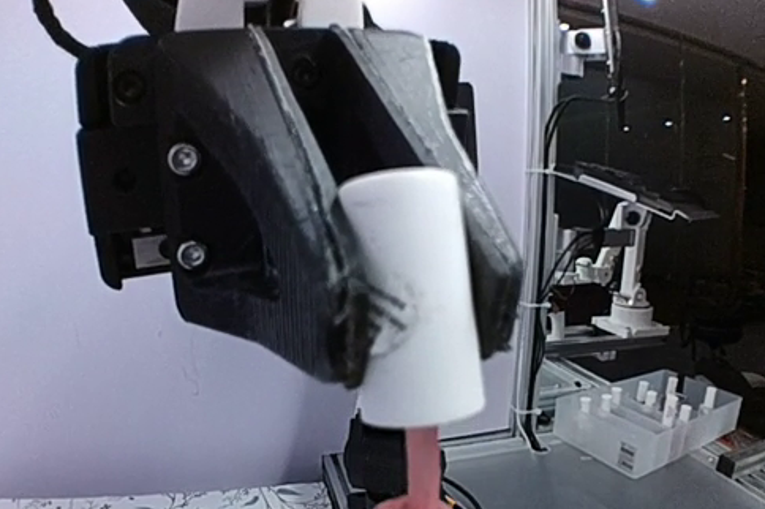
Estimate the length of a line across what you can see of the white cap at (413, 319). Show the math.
Actual span ~ 3.3 cm
Endpoints: (400, 169), (424, 427)
Apparent span = sqrt((424 - 400)**2 + (427 - 169)**2) = 259 px
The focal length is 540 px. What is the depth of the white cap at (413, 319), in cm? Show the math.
Depth = focal length * actual span / apparent span = 540 * 3.3 / 259 = 6.9 cm
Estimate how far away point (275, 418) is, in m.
0.672
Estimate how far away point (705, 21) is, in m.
2.843
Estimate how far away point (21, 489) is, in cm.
58.0
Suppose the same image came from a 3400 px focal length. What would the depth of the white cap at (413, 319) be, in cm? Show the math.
Depth = focal length * actual span / apparent span = 3400 * 3.3 / 259 = 43.3 cm
